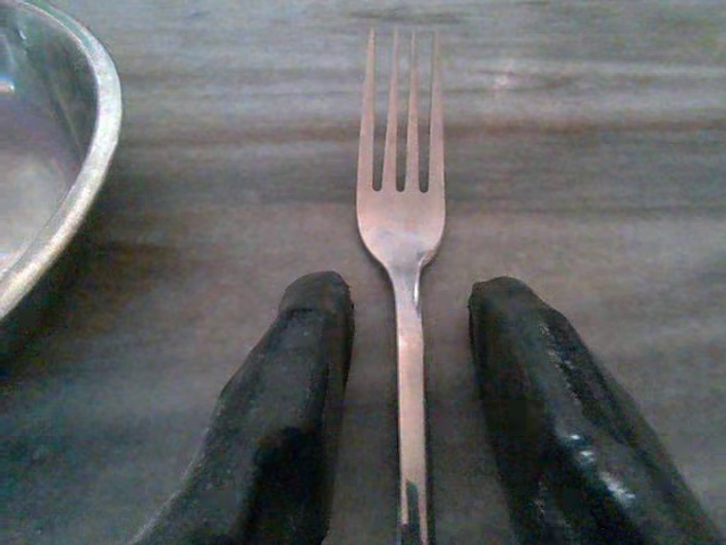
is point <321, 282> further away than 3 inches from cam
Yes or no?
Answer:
yes
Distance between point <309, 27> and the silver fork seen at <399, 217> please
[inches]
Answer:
approx 3.7 inches
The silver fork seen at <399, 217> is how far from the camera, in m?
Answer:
I'd say 0.113 metres.
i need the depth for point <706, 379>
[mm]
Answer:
Looks like 91 millimetres.
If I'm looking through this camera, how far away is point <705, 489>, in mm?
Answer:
Somewhere near 78 millimetres.
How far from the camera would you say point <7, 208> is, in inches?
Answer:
Estimated at 4.3 inches.
